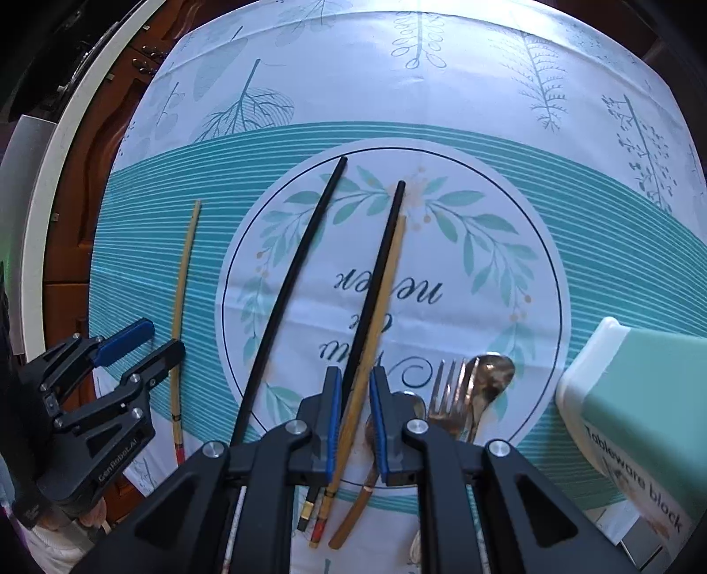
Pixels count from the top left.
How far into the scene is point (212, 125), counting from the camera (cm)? In this image, the depth of point (212, 125) is roughly 14.9 cm.
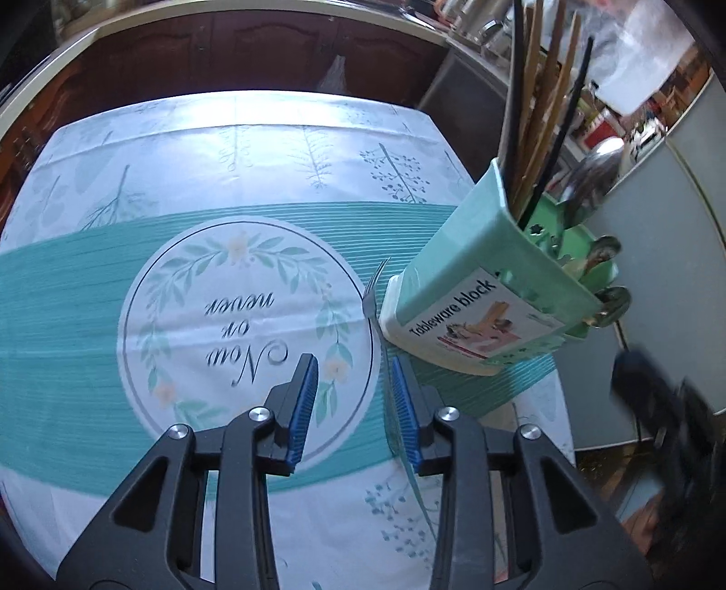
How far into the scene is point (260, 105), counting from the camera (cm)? In this image, the depth of point (260, 105) is roughly 27.1 cm.
